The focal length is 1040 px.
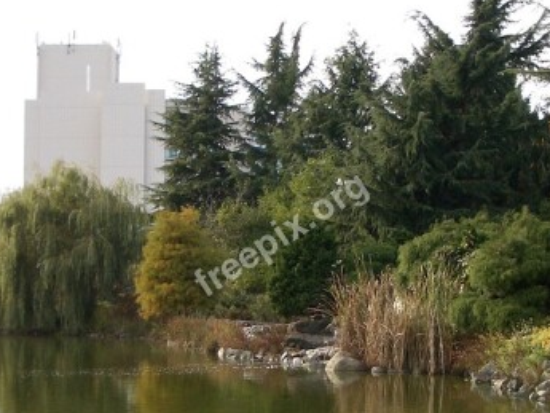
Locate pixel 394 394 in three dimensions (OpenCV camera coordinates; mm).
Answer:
(1599, 2514, 13747)

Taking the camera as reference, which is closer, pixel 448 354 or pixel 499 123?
pixel 448 354

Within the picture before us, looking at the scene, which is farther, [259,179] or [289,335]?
[259,179]

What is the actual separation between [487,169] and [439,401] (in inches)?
446

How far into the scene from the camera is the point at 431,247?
60.2 ft

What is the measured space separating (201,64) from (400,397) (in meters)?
22.5

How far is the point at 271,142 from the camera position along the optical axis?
110 feet

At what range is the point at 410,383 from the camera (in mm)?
15048

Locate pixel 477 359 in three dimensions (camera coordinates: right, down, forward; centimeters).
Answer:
(311, 235, 1576)

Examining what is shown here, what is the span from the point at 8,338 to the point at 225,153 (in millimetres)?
10280

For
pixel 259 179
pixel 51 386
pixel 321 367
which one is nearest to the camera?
pixel 51 386

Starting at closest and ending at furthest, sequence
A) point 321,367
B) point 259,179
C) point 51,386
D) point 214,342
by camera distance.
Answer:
point 51,386 → point 321,367 → point 214,342 → point 259,179

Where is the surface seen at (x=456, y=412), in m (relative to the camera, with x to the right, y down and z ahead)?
(2.11, 2.39, 11.90)

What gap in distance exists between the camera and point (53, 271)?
87.4 feet

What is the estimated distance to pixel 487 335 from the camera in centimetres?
1598

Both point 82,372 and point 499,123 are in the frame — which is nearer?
point 82,372

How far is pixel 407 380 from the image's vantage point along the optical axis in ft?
50.8

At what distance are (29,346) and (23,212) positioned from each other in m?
5.08

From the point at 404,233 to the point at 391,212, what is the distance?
1.33 meters

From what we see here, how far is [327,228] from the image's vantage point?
73.6ft

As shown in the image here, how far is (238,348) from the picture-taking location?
21023mm

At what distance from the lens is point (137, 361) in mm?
19542

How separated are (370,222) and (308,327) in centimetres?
368
